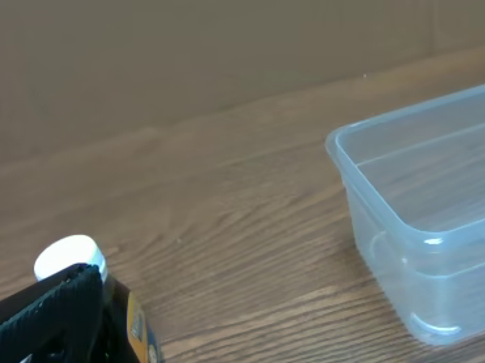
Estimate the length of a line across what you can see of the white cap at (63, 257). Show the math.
Physical size ≈ 3.1 cm
Opposite edges: (38, 257), (103, 257)
Size in pixels = 103 - 38 = 65 px
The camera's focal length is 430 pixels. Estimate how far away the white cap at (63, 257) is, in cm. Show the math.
Distance from the camera = focal length × physical size / size in pixels = 430 × 3.1 / 65 = 20.5 cm
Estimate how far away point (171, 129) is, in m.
0.582
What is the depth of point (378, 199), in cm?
23.1
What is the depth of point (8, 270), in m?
0.378
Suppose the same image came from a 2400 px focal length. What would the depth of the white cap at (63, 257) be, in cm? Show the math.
Distance from the camera = focal length × physical size / size in pixels = 2400 × 3.1 / 65 = 114.5 cm
